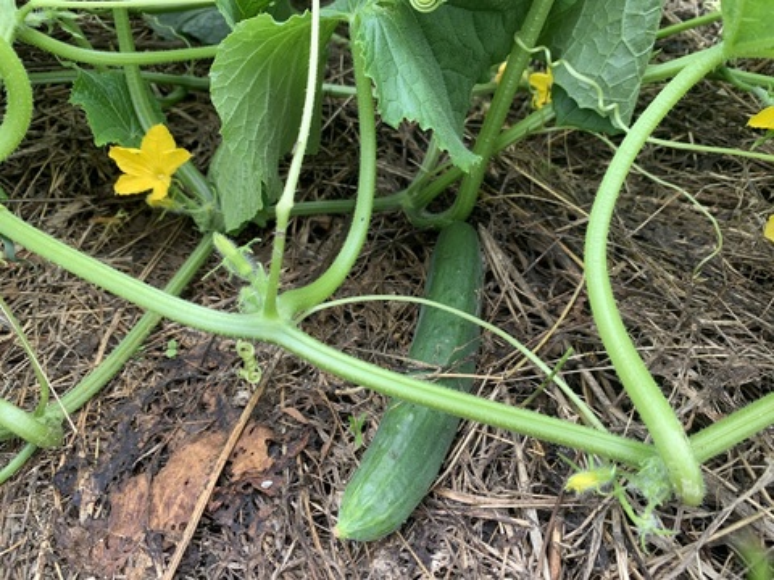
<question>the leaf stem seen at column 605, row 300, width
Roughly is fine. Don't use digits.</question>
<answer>one centimetre</answer>
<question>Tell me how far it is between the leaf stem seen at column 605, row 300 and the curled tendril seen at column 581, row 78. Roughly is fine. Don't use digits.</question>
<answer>fifteen centimetres</answer>
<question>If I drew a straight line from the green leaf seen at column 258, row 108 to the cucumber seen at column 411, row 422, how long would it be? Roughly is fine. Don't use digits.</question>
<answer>nineteen centimetres</answer>
